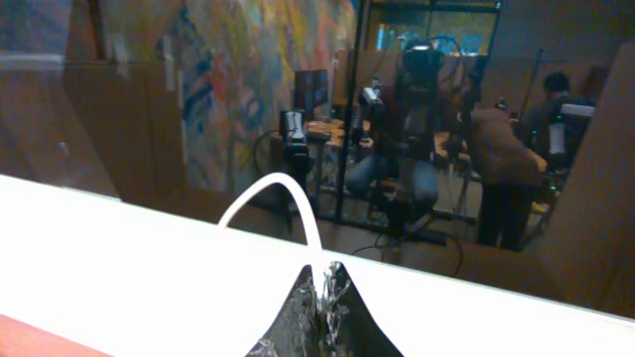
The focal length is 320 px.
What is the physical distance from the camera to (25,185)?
26.94 inches

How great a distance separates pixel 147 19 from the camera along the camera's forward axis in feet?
2.830

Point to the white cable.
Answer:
(278,178)

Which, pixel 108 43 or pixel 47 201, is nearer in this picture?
pixel 47 201

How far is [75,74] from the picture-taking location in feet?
3.097

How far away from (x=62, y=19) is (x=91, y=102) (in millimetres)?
504

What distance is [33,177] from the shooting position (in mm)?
678

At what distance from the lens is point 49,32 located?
1.804 feet

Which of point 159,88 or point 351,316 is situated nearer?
point 351,316

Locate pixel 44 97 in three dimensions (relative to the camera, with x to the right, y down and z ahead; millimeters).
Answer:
(-509, -149, 600)

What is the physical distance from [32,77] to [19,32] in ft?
0.251

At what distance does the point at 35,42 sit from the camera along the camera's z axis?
56.3 cm

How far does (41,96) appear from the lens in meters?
0.600

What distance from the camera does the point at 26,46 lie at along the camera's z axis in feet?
1.872

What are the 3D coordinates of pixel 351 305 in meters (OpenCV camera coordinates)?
(0.008, 0.027, 0.066)

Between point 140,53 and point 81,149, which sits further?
point 140,53

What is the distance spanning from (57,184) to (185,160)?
1.044 ft

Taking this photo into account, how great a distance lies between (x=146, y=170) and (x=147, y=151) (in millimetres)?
64
